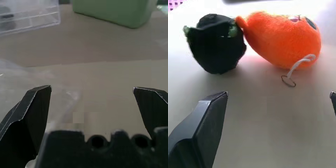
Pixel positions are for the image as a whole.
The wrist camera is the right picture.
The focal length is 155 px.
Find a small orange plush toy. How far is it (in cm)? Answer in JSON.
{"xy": [281, 39], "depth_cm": 15.6}
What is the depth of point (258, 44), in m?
0.17
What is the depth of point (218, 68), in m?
0.17
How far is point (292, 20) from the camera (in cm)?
15.5
